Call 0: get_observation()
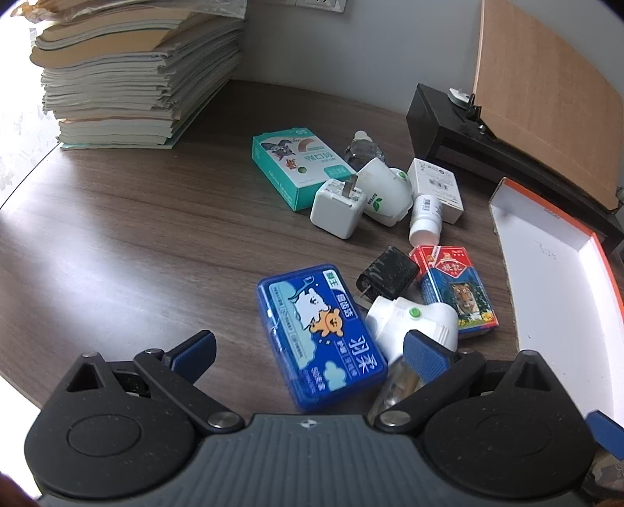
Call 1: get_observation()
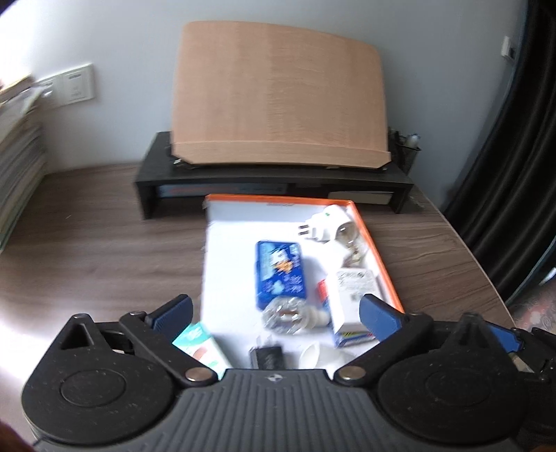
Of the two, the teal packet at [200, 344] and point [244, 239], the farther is point [244, 239].
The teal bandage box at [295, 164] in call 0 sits 10.5 inches from the camera.
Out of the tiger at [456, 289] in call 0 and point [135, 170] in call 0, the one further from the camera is point [135, 170] in call 0.
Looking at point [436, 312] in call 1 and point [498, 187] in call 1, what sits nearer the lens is point [436, 312] in call 1.
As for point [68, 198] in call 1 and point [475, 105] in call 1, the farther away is point [475, 105] in call 1.
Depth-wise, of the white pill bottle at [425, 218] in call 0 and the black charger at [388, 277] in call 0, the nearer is the black charger.
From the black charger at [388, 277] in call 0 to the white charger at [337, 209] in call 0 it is 2.8 inches.
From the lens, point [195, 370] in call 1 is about 2.5 inches away.
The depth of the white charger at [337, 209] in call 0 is 9.4 inches.
